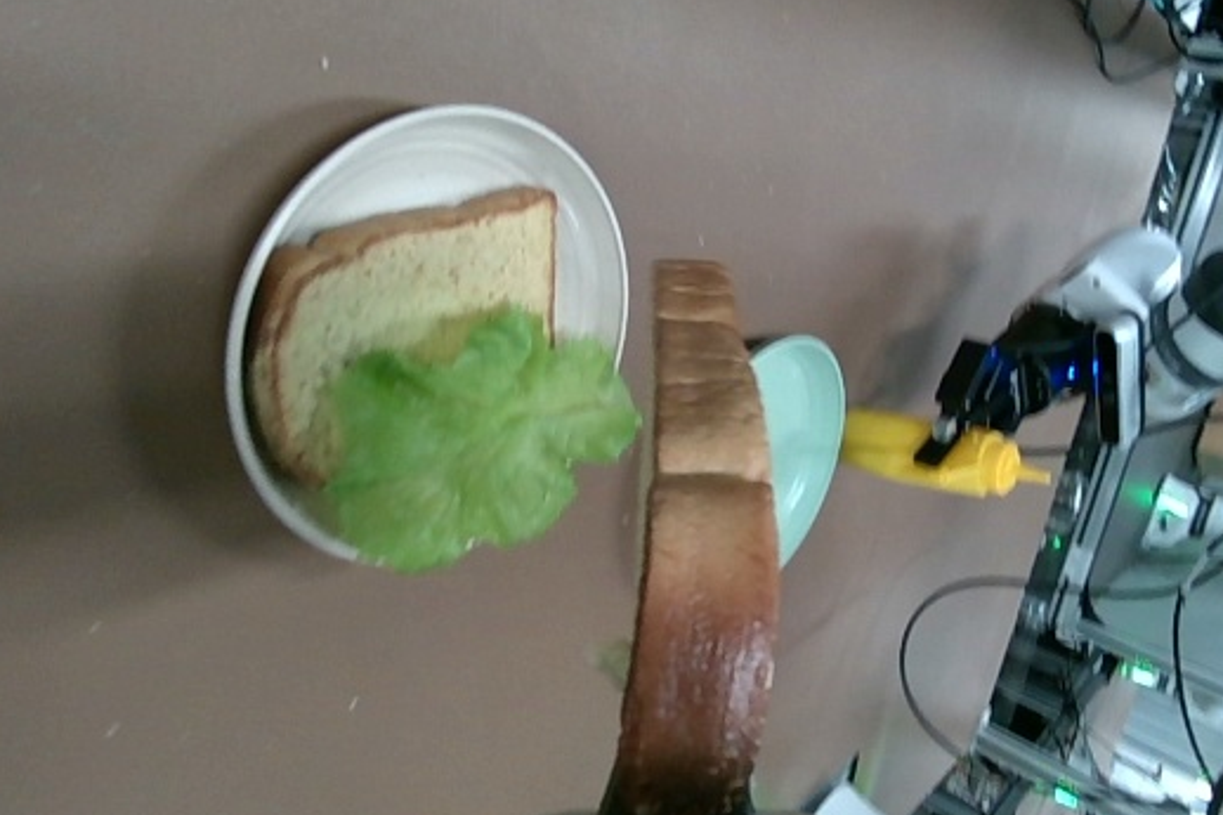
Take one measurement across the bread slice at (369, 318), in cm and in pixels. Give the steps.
True size ≈ 15.6 cm
Endpoints: (253, 398), (552, 194)
Size in the image = √((552 − 253)² + (398 − 194)²) = 362 px
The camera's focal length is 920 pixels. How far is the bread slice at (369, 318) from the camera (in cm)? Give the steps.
Distance = focal length × true size ÷ size in the image = 920 × 15.6 ÷ 362 = 39.6 cm
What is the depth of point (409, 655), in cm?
47.0
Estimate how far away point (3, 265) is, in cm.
27.9
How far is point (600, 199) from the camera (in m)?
0.443
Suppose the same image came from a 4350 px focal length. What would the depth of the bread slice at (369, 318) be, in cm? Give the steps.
Distance = focal length × true size ÷ size in the image = 4350 × 15.6 ÷ 362 = 187.5 cm
